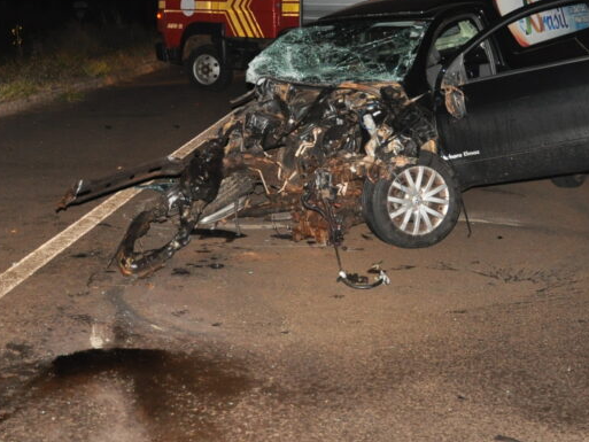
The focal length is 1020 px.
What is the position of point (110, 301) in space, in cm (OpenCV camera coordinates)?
(-105, 46, 601)

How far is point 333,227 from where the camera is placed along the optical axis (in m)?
6.99

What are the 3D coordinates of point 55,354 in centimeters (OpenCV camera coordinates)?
(-116, 64, 514)

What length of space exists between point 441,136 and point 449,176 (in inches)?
15.5

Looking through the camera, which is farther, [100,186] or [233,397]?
[100,186]

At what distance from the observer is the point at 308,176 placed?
6973mm

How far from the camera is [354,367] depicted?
16.2 ft

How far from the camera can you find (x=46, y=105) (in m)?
16.1

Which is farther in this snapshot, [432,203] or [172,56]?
[172,56]

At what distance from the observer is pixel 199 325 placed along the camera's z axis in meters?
5.59

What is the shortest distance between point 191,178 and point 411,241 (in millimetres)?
1588

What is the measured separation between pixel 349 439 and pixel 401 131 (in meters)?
3.30

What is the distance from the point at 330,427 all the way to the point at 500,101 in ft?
12.9

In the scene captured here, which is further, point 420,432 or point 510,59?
point 510,59

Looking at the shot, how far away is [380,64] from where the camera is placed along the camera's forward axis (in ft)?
25.3

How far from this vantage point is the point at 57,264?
6.77 metres

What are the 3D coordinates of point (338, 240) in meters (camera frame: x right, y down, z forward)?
(0.30, 0.13, 6.97)

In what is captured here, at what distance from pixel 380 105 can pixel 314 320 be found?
2.02 m

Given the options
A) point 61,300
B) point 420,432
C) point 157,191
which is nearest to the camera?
point 420,432

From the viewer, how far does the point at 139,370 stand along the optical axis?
4951 mm

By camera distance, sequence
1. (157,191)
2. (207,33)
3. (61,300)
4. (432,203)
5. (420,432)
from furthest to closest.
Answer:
1. (207,33)
2. (157,191)
3. (432,203)
4. (61,300)
5. (420,432)

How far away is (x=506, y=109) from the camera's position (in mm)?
7506

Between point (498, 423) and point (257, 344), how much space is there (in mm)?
1457
